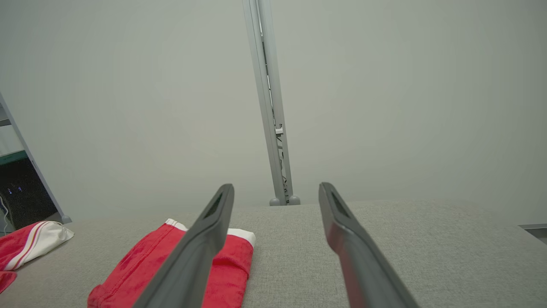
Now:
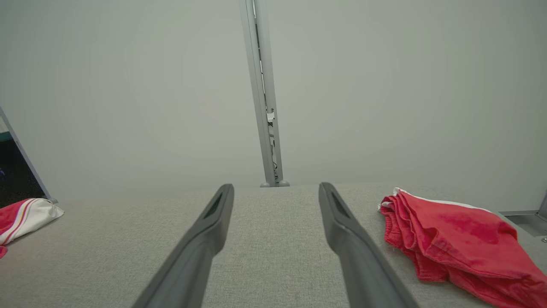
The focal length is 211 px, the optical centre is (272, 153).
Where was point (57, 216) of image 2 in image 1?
[67, 238]
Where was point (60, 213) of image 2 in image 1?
[70, 235]
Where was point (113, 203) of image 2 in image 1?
[121, 224]
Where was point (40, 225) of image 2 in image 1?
[50, 249]
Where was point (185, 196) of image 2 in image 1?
[193, 216]
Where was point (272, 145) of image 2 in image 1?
[281, 158]
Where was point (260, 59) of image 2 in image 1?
[266, 72]
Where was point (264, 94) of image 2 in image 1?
[271, 108]
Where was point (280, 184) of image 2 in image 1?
[290, 199]
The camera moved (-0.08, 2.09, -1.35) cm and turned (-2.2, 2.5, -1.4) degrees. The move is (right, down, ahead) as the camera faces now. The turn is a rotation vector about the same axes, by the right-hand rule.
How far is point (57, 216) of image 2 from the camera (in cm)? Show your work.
In image 1: (67, 238)
Lens distortion: too large to triangulate
Depth ≈ 44.3 cm
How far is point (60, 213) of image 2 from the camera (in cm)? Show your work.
In image 1: (70, 235)
Lens distortion: too large to triangulate
Depth ≈ 45.3 cm
